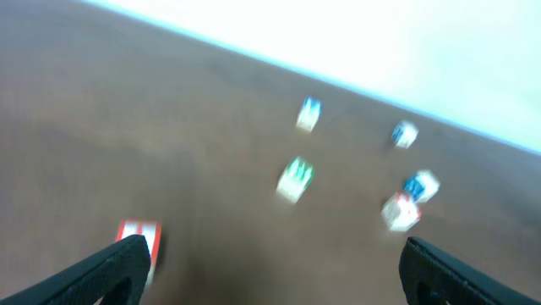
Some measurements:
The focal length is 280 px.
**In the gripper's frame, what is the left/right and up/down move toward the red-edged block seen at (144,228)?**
100 mm to the left; 74 mm down

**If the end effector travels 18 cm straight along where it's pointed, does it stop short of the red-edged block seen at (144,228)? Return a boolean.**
false

